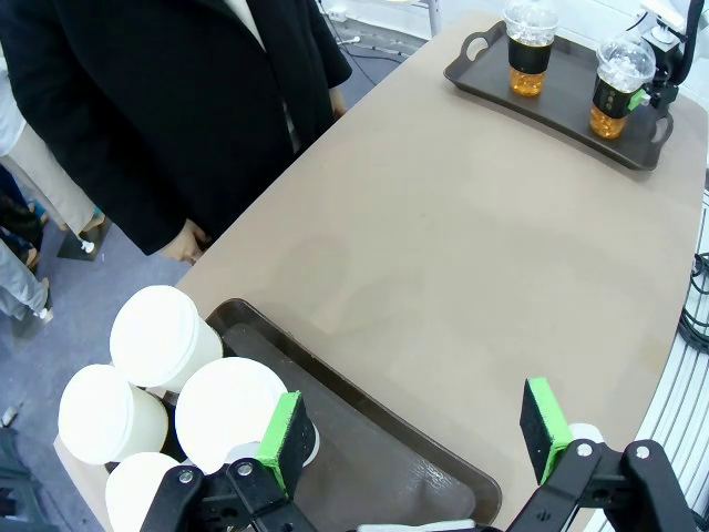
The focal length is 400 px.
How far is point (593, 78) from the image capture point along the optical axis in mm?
604

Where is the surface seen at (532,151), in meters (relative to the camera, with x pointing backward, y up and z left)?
(-0.543, 0.181, -0.266)

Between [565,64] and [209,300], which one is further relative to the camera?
[565,64]

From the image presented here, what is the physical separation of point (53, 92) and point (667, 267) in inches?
32.48

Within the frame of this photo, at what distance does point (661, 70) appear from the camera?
0.436 metres

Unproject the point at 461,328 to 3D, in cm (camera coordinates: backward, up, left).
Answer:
(-44.0, -6.4, -12.1)

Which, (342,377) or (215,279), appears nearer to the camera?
(342,377)

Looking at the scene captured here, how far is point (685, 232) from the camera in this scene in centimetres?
43.8

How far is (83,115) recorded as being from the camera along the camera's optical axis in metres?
0.408

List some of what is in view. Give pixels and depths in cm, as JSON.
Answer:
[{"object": "white lid", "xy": [227, 411], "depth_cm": 26.9}, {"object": "tray", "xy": [366, 444], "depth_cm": 39.6}]

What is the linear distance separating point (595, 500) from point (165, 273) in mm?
1818

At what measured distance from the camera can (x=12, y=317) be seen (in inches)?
68.41

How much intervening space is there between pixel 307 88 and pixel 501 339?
0.462m

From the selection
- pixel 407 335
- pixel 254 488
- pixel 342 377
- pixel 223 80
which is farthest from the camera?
pixel 223 80

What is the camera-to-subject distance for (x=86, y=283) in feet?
5.644

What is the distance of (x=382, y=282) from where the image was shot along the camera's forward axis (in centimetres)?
48.4

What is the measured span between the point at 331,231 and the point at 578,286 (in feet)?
1.067

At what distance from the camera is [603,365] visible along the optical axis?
388 mm
